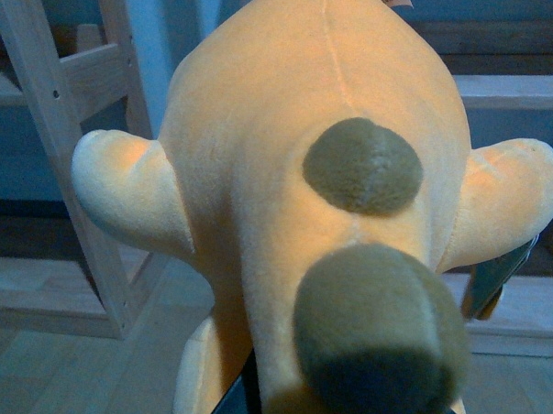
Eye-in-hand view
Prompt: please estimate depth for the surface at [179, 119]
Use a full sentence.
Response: In this image, the depth of the surface at [179, 119] is roughly 11.3 cm.

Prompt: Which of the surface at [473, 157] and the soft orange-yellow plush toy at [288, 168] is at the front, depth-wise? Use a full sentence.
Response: Between the surface at [473, 157] and the soft orange-yellow plush toy at [288, 168], the one closer to the camera is the soft orange-yellow plush toy at [288, 168].

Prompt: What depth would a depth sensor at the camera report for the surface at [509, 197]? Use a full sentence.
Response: Measured from the camera, the surface at [509, 197] is 12.1 cm away.

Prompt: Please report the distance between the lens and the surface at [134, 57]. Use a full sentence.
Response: The surface at [134, 57] sits 69.7 cm from the camera.

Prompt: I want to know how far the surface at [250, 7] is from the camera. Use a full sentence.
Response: The distance between the lens and the surface at [250, 7] is 11.9 cm.

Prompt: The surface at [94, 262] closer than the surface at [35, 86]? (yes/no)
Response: No

